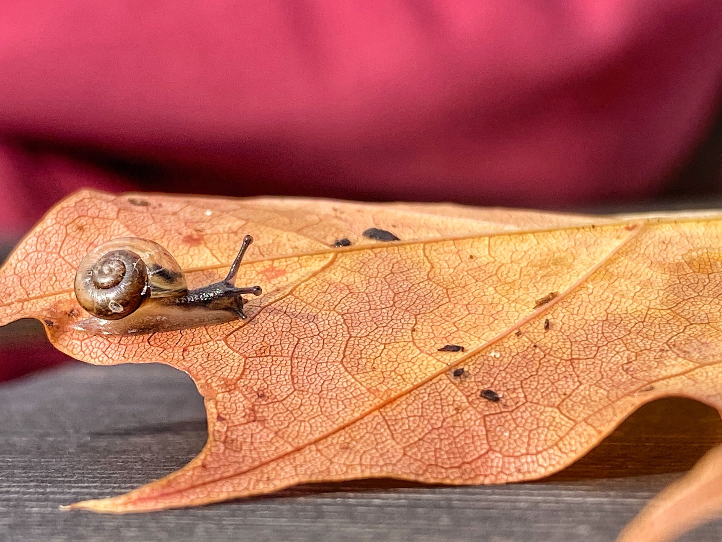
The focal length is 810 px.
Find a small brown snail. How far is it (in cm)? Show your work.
Location: (150, 290)
Opposite edges: (75, 285), (258, 295)
Apparent span = sqrt((258 - 75)^2 + (295 - 285)^2) = 183 px
True span: about 1.3 cm
Depth = focal length * true span / apparent span = 810 * 1.3 / 183 = 5.8 cm
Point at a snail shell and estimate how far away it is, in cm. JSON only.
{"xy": [126, 277], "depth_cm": 5.8}
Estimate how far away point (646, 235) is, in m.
0.06
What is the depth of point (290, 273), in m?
0.06
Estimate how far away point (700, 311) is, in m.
0.05
